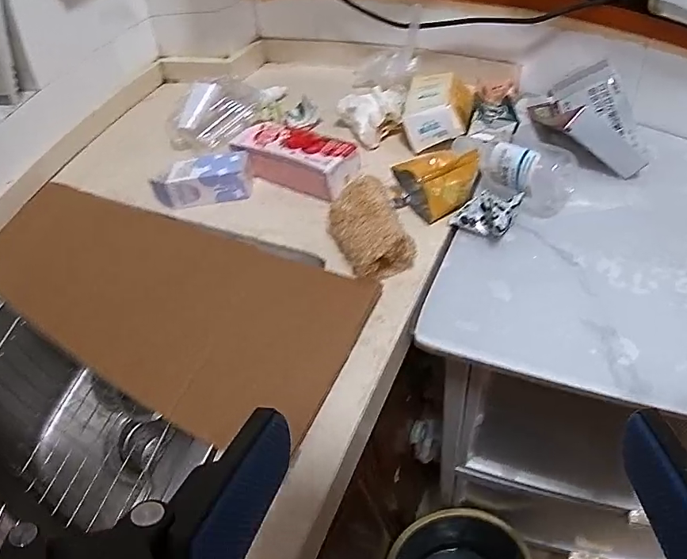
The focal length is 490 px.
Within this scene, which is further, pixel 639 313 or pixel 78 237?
pixel 78 237

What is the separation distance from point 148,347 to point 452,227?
0.276 metres

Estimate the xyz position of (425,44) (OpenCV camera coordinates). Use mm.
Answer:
(94, -307, 579)

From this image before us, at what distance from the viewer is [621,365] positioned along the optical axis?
0.307m

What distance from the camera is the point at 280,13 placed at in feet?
2.112

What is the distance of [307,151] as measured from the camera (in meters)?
0.457

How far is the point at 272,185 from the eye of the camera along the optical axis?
0.491 m

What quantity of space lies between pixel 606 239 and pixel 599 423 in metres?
0.177

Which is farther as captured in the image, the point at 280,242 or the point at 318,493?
the point at 280,242

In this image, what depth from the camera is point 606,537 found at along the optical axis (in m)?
0.616

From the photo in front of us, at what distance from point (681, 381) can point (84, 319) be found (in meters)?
0.494

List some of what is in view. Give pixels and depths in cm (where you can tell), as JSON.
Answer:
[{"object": "crushed clear bottle", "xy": [520, 170]}, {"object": "blue-white carton", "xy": [201, 180], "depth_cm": 46.4}, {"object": "yellow packet", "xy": [439, 180], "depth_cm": 40.1}, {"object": "cardboard sheet", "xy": [169, 295], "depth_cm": 40.1}, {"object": "pink carton", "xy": [303, 159], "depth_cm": 44.9}, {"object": "steel sink", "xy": [1, 422]}]

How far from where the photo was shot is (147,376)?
35.0 centimetres

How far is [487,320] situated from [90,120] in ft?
2.023

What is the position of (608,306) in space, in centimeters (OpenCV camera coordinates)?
(20.5, 2.1, 34.2)

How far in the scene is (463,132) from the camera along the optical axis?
1.548ft

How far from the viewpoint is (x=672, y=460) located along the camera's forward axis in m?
0.075

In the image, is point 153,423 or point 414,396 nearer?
point 153,423
